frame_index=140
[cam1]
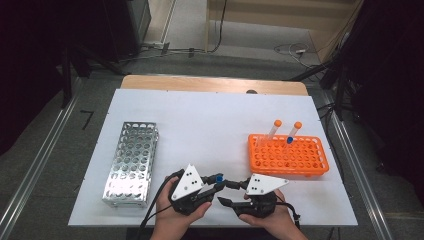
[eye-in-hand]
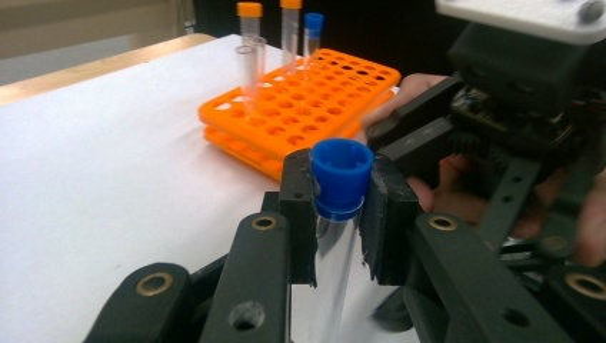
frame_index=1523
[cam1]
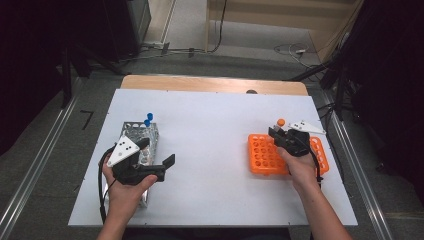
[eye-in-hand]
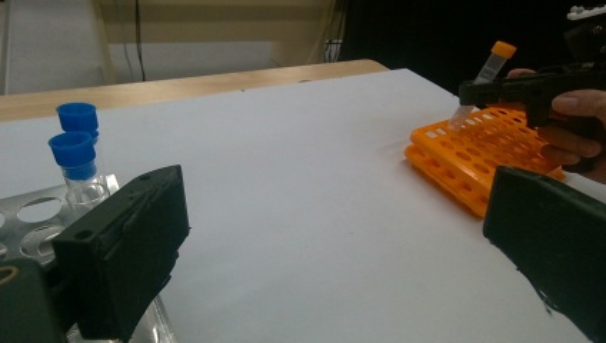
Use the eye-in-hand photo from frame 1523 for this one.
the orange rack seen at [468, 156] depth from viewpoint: 343 millimetres.
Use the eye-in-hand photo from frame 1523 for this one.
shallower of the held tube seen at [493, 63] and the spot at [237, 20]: The held tube seen at [493, 63].
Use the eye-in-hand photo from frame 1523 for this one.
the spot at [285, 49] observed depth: 2138 millimetres.
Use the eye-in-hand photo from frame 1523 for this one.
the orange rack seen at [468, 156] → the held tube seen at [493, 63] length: 104 millimetres.
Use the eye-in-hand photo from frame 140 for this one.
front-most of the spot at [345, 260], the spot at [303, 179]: The spot at [303, 179].
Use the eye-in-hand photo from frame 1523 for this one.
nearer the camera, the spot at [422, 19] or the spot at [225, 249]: The spot at [225, 249].
